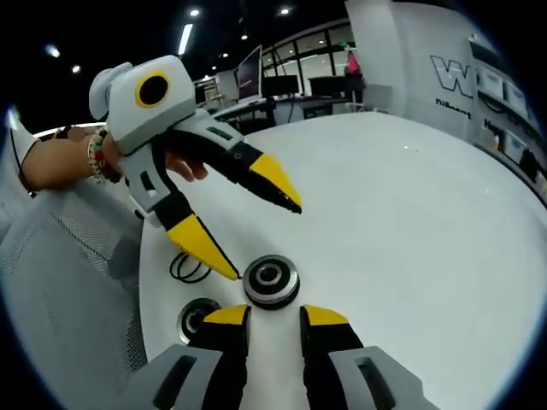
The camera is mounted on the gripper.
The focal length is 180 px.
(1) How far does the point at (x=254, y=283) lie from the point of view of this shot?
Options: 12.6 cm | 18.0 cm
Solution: 12.6 cm
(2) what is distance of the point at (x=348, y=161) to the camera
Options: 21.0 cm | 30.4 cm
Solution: 30.4 cm
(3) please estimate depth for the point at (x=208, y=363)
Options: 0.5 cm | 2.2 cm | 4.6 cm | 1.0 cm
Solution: 4.6 cm
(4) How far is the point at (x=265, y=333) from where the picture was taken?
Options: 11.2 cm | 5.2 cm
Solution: 11.2 cm
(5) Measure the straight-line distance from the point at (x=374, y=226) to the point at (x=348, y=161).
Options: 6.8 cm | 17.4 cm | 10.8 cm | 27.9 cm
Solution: 17.4 cm
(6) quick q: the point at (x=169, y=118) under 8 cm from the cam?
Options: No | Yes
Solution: No
